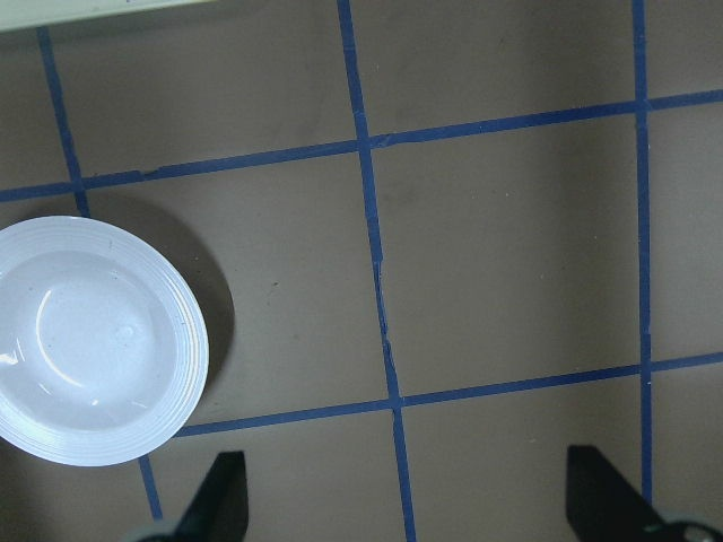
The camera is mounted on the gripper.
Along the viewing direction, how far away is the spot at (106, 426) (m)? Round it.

0.47 m

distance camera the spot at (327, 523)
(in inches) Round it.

21 in

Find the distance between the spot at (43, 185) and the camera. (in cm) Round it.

45 cm

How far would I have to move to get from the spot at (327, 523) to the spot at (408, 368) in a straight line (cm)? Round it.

18 cm

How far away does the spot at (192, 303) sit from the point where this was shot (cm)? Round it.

44 cm

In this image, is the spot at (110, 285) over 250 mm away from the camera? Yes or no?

yes

